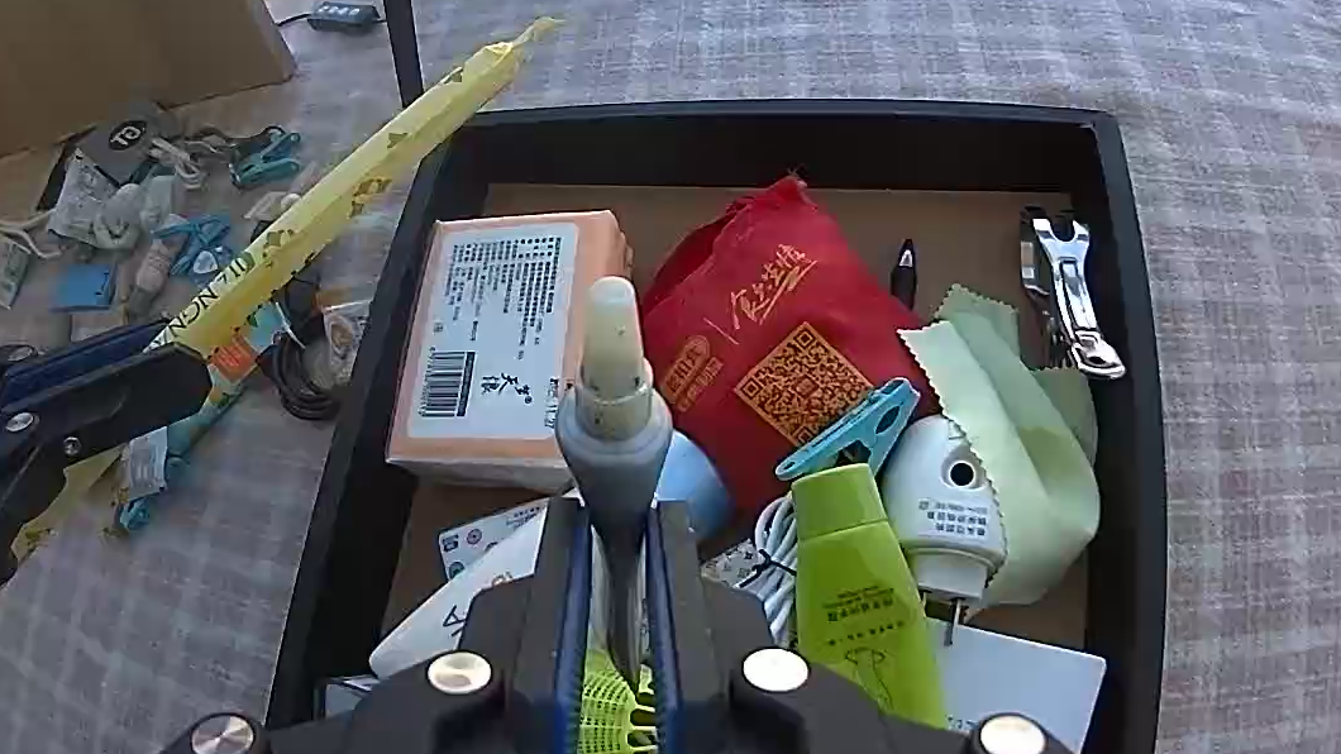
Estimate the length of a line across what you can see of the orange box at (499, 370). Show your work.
Physical size ≈ 11.5 cm
Opposite edges: (471, 482), (540, 215)
Size in pixels = √((540 - 471)² + (482 - 215)²) = 276 px
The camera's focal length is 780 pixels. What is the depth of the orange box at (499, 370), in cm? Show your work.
Depth = focal length · physical size / size in pixels = 780 · 11.5 / 276 = 32.5 cm
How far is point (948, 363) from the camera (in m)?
0.27
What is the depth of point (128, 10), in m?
0.48
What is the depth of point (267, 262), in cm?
17.8
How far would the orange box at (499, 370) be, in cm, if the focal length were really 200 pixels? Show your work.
Depth = focal length · physical size / size in pixels = 200 · 11.5 / 276 = 8.3 cm
